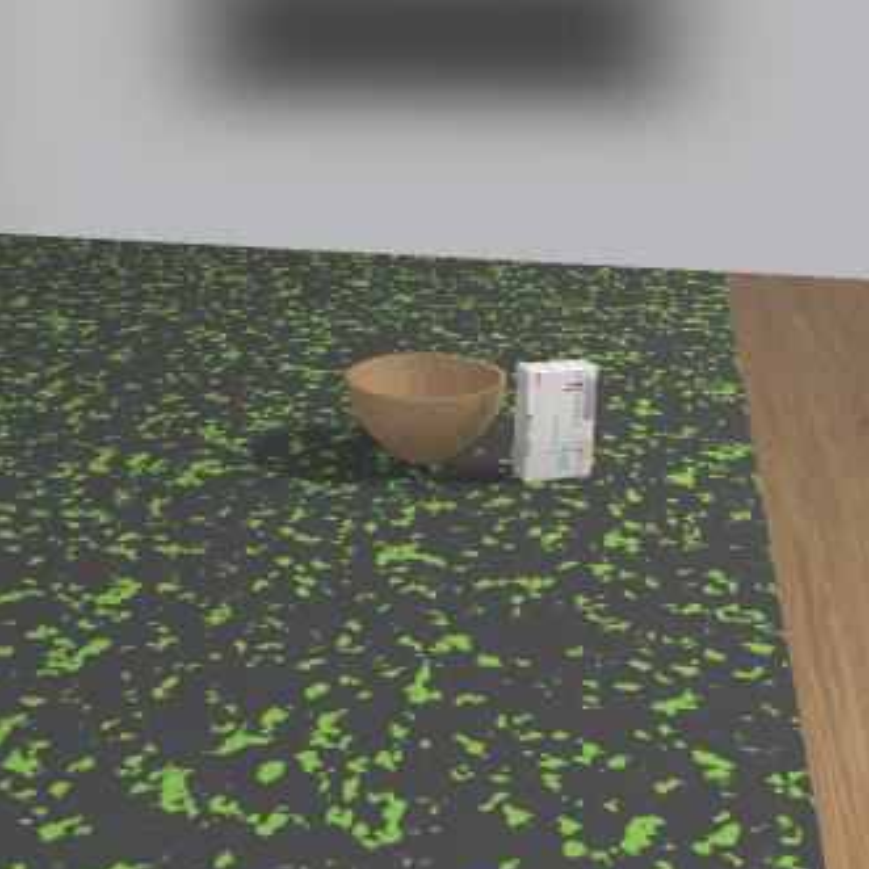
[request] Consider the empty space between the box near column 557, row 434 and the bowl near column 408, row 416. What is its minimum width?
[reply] Approximately 0.010m
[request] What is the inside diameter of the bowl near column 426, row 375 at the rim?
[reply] Approximately 0.075m
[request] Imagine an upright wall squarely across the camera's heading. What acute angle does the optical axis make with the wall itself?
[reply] Approximately 70 degrees
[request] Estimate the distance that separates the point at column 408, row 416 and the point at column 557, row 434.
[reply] Approximately 0.074m
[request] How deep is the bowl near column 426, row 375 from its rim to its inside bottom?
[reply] Approximately 0.040m
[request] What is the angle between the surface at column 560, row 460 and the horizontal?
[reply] Approximately 90 degrees
